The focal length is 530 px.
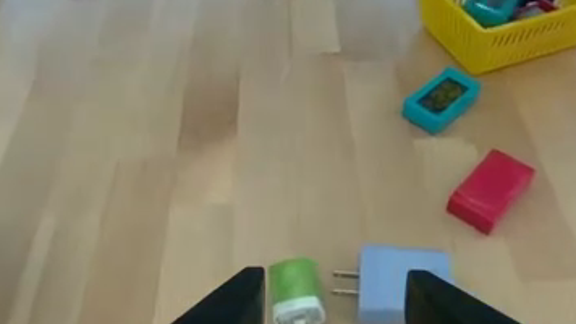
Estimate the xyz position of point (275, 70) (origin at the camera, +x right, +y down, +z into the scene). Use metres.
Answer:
(-0.011, -0.082, 0.482)

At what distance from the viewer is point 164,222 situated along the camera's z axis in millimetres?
371

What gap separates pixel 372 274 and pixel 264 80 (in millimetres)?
226

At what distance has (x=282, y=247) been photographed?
0.356 metres

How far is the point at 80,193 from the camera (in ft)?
1.284

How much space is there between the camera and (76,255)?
13.96 inches

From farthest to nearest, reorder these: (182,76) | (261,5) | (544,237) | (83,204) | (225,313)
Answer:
(261,5) → (182,76) → (83,204) → (544,237) → (225,313)

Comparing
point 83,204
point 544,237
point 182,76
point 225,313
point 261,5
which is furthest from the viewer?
point 261,5

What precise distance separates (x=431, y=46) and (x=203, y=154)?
24.0cm

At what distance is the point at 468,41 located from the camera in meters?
0.445

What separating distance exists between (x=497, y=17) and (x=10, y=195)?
424 mm

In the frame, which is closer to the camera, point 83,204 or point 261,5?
point 83,204

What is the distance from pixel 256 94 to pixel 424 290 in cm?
38.0

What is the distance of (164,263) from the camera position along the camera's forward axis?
349 mm

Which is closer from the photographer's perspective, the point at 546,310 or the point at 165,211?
the point at 546,310

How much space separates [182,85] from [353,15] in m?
0.189

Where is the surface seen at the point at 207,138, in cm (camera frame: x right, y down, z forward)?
(-6.5, -1.8, 42.7)

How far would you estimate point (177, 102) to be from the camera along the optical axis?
456 millimetres

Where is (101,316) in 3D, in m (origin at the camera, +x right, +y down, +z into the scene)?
(-0.118, 0.098, 0.323)

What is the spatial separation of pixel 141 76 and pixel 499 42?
310 mm

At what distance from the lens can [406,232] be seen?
1.183ft

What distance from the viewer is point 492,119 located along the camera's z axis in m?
0.434

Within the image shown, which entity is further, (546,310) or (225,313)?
(546,310)
